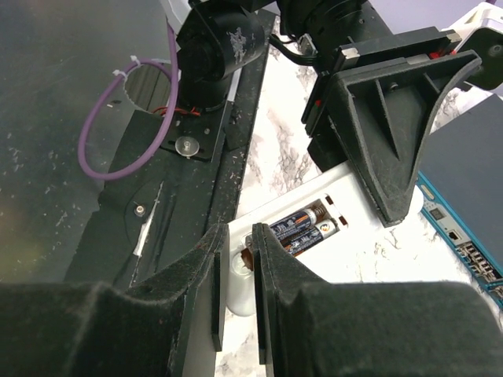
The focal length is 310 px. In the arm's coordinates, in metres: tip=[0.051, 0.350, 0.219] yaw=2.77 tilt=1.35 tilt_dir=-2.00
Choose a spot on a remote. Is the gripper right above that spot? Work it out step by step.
Remote: at (357, 206)
Spot straight below the gripper: (234, 239)
Error right in the picture ≈ 0.067 m
Error up in the picture ≈ 0.021 m
Picture right, in the arm's axes = (cos(yaw), sin(yaw)) = (cos(2.77), sin(2.77)) = (-0.932, 0.363)
Picture up, in the arm's axes = (-sin(yaw), cos(yaw)) = (-0.363, -0.932)
Move = error right * picture right + error up * picture up = 0.067 * (-0.932, 0.363) + 0.021 * (-0.363, -0.932) = (-0.070, 0.005) m
New position = tip + move = (0.051, 0.350) + (-0.070, 0.005) = (-0.019, 0.355) m
Length of the move = sqrt((-0.070)^2 + 0.005^2) = 0.070 m
Lined up (within 0.02 m)? 0.070 >= 0.02, so no
